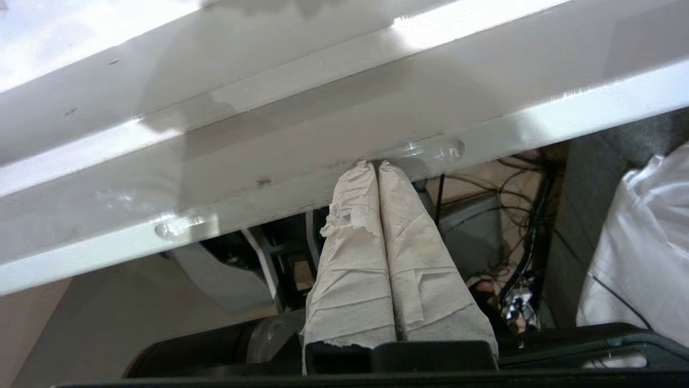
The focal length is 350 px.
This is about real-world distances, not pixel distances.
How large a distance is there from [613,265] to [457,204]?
1.326 feet

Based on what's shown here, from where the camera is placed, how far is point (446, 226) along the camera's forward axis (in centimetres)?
98.7

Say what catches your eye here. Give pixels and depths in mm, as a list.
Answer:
- white cloth [640,236]: 538 mm

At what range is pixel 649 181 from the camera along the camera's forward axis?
0.52 m

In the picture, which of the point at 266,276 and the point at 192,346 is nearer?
the point at 192,346

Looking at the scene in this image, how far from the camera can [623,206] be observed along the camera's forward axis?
548 mm

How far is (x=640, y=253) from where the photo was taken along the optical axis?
552 mm

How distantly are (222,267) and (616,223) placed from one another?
73.9cm

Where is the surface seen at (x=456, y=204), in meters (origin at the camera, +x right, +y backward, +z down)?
(0.311, -0.981, 0.028)

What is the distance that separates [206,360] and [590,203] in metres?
0.73

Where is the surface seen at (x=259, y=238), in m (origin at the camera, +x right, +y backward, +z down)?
(-0.171, -0.677, 0.086)

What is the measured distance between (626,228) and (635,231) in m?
0.01

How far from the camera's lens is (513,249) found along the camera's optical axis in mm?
1111

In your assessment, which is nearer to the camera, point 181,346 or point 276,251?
point 181,346

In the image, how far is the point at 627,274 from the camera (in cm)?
60.3

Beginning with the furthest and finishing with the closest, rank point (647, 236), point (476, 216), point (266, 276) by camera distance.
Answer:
1. point (476, 216)
2. point (266, 276)
3. point (647, 236)

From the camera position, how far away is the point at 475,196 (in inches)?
38.18

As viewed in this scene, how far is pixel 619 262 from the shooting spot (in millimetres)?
615
